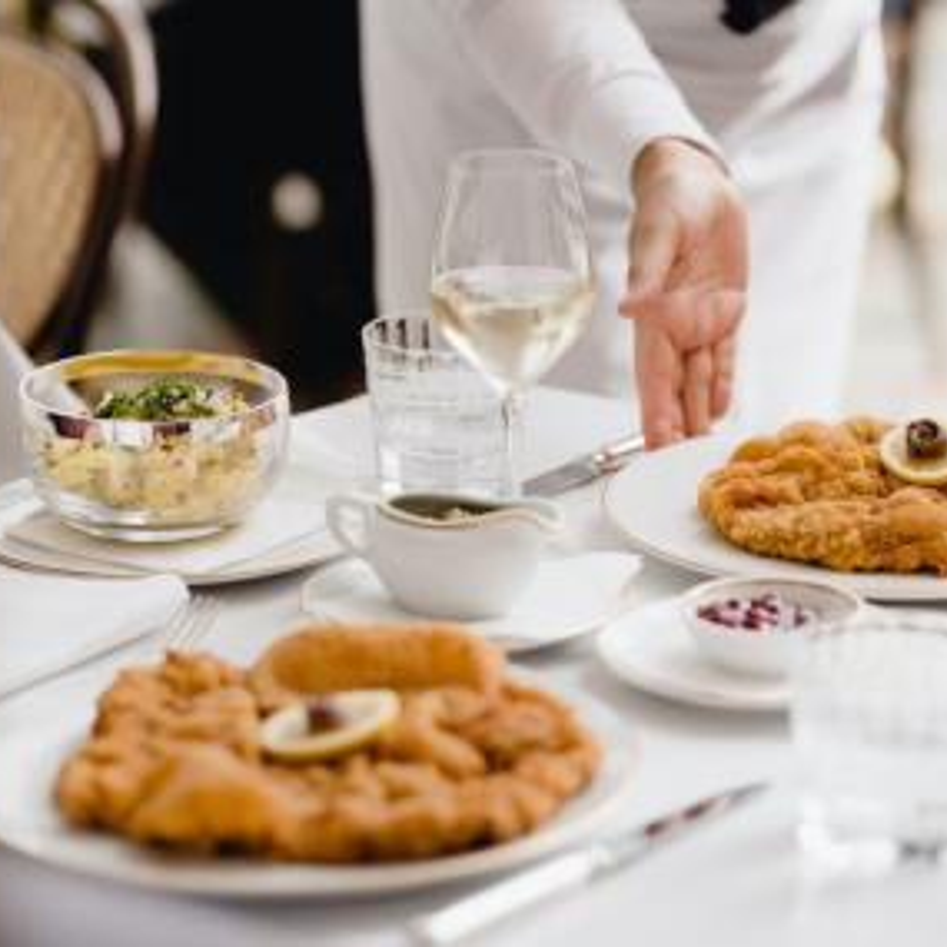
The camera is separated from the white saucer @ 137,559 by 5.3 feet.
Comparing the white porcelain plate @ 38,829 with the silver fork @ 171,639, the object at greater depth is the silver fork.
